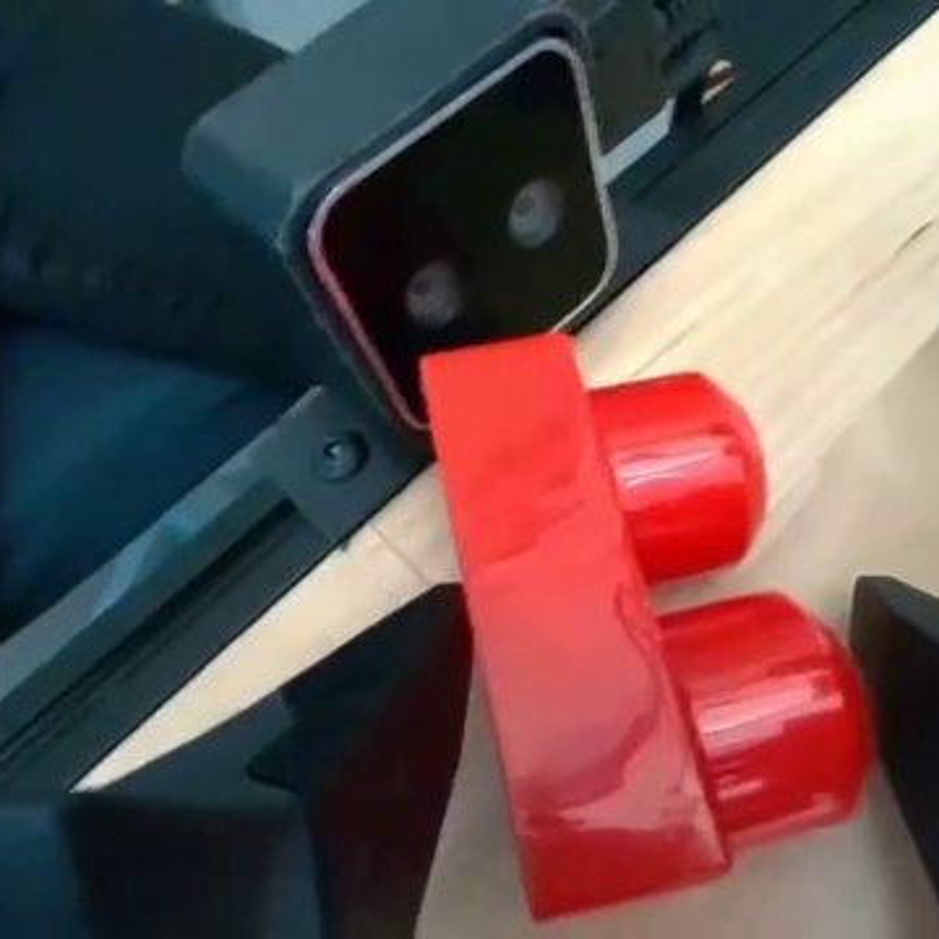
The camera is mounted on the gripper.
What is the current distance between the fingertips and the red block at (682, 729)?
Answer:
About 2.5 centimeters.
